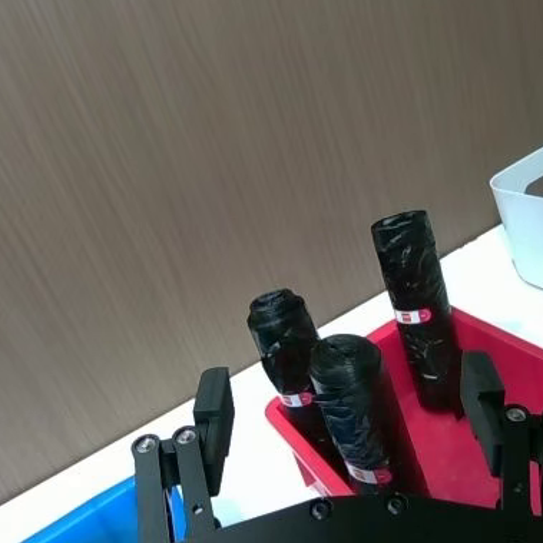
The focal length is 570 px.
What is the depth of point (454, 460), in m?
0.419
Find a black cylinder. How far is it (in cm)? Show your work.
Pixel: (357, 400)
Edge pixels: (330, 432), (399, 408)
Apparent span = √((399 − 330)² + (432 − 408)²) = 73 px
True span ≈ 4.0 cm
Depth = focal length × true span / apparent span = 570 × 4.0 / 73 = 31.2 cm
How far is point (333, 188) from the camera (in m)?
0.620
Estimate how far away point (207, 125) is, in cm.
54.6
